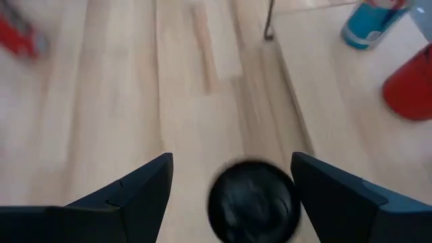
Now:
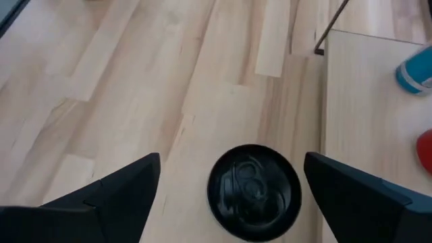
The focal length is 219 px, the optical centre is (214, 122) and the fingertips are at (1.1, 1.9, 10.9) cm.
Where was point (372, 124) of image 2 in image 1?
[339, 89]
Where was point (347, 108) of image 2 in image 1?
[313, 83]
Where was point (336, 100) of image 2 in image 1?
[301, 80]
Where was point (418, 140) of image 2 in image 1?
[382, 88]
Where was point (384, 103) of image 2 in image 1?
[342, 66]
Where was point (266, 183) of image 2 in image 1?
[263, 191]
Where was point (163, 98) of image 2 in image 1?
[139, 132]
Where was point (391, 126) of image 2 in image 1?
[356, 82]
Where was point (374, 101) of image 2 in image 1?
[333, 68]
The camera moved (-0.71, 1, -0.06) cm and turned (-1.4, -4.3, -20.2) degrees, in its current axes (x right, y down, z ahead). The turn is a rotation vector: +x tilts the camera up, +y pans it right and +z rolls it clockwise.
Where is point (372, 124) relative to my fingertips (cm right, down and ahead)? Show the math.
In image 1: (339, 89)
Lens distortion: small
Corrected for the turn = (339, 89) rotated by (1.4, 4.3, 20.2) degrees = (367, 132)
Parallax in y = 132 - 124 = 8 px, too small to triangulate
Estimated depth: about 26.0 cm
Right of the camera: about 19.1 cm
Down from the camera: about 0.2 cm
From the fingertips = (right, down, depth) - fingertips = (19.1, 0.2, 26.0) - (1.1, 1.9, 10.9) = (18.0, -1.7, 15.1) cm
Between the fingers? no
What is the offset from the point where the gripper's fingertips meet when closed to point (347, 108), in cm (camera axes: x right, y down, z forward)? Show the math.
In image 1: (313, 83)
Lens distortion: small
Corrected for the turn = (313, 83) rotated by (1.4, 4.3, 20.2) degrees = (342, 117)
Parallax in y = 117 - 108 = 9 px, too small to triangulate
Estimated depth: about 26.9 cm
Right of the camera: about 16.6 cm
Down from the camera: about -1.8 cm
From the fingertips = (right, down, depth) - fingertips = (16.6, -1.8, 26.9) - (1.1, 1.9, 10.9) = (15.5, -3.7, 16.0) cm
Between the fingers? no
